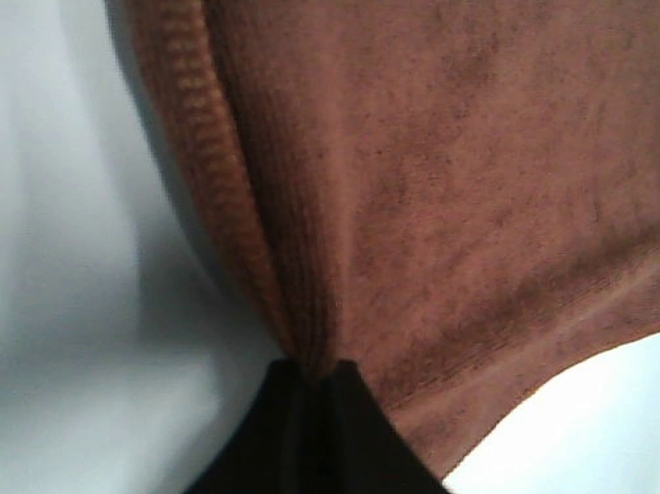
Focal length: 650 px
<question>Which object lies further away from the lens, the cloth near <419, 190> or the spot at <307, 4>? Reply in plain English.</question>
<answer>Between the cloth near <419, 190> and the spot at <307, 4>, the object deeper in the scene is the cloth near <419, 190>.</answer>
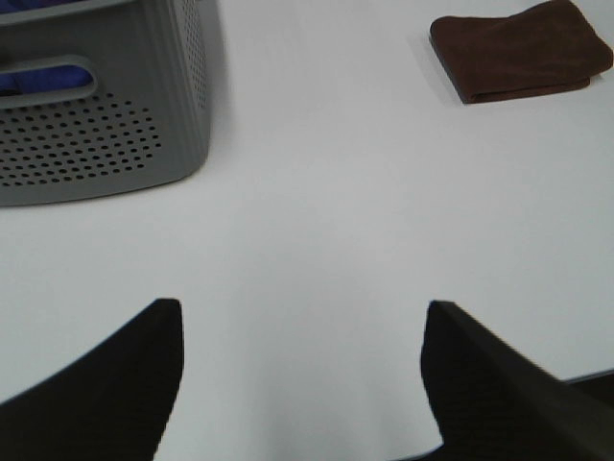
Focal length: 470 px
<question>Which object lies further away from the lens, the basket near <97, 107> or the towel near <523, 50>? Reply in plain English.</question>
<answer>Between the basket near <97, 107> and the towel near <523, 50>, the object deeper in the scene is the towel.</answer>
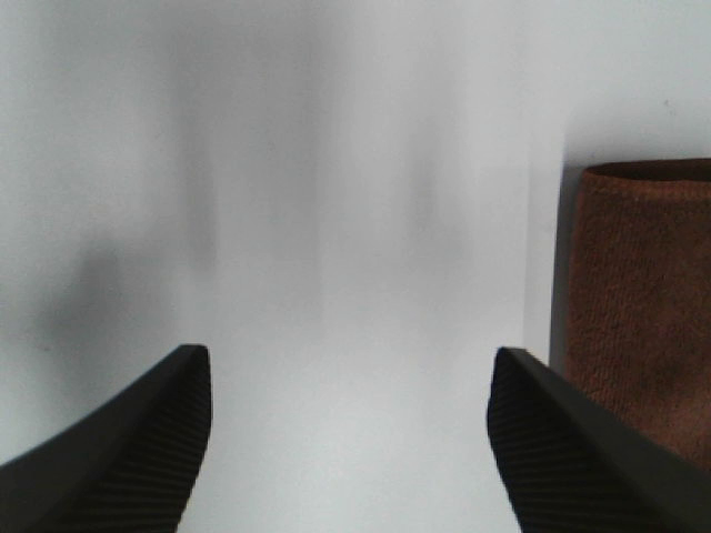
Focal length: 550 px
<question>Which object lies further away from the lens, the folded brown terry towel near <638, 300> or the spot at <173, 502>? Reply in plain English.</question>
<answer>Between the folded brown terry towel near <638, 300> and the spot at <173, 502>, the object deeper in the scene is the folded brown terry towel near <638, 300>.</answer>
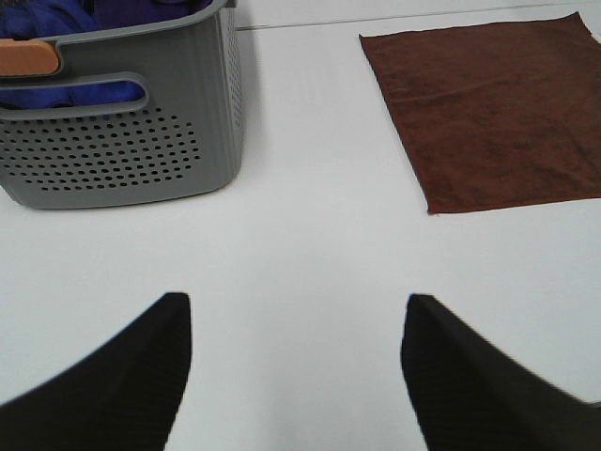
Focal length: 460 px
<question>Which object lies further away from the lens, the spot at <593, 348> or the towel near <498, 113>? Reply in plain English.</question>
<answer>Between the spot at <593, 348> and the towel near <498, 113>, the object deeper in the scene is the towel near <498, 113>.</answer>
